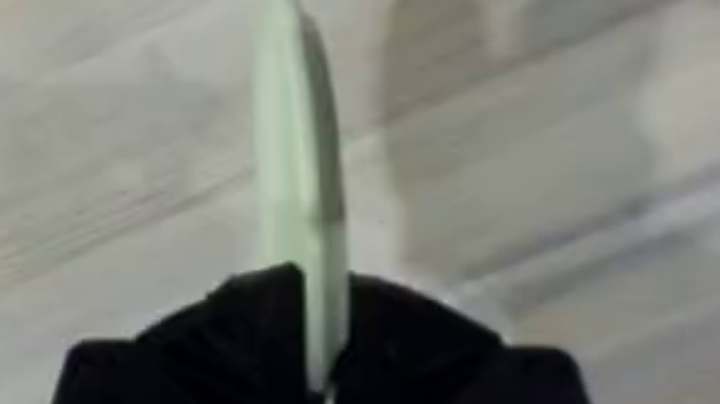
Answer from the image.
**What depth does the camera see the point at column 214, row 214 at?**
~456 millimeters

**Find the distance between the point at column 377, row 261 and the camera.**
~453 millimeters

**Please report the distance between the lens and the point at column 184, row 271.**
~461 millimeters

**What's the depth of the point at column 451, row 276 in this frame?**
~452 millimeters

**How far is the point at column 50, row 382 from me, looking through this camera?**
~472 millimeters

**What distance separates the point at column 53, row 43 from the camera?**
~452 millimeters

**I'm wondering how far the point at column 50, row 382 is from the point at column 127, row 53.**
~179 millimeters

